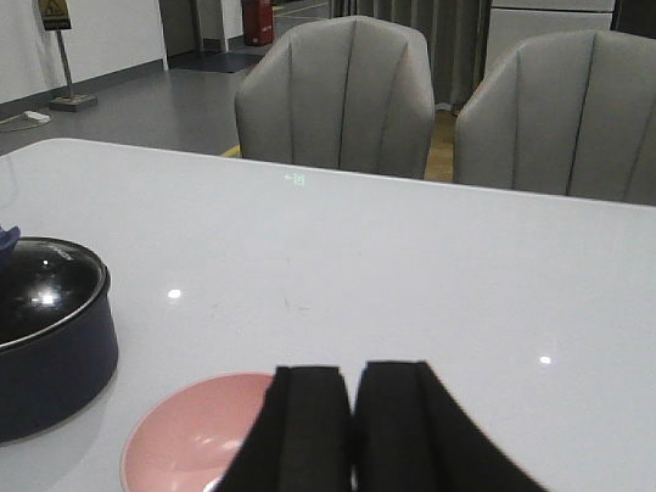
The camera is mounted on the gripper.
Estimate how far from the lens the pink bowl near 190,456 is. It's about 16.4 inches away.
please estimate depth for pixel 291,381 4.2 inches.
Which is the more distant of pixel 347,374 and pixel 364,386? Pixel 347,374 is farther.
